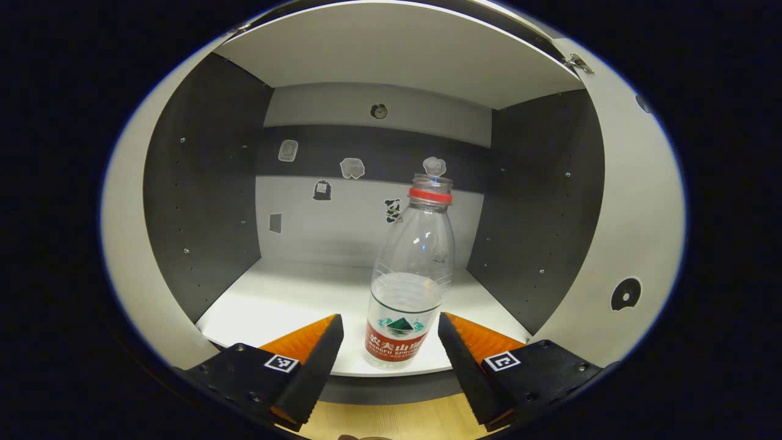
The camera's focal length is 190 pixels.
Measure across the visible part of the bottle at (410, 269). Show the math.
Actual size ≈ 5.6 cm
Endpoints: (375, 263), (451, 276)
Size in the image = √((451 - 375)² + (276 - 263)²) = 77 px
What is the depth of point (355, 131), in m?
0.330
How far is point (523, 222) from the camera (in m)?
0.272
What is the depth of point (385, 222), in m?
0.380
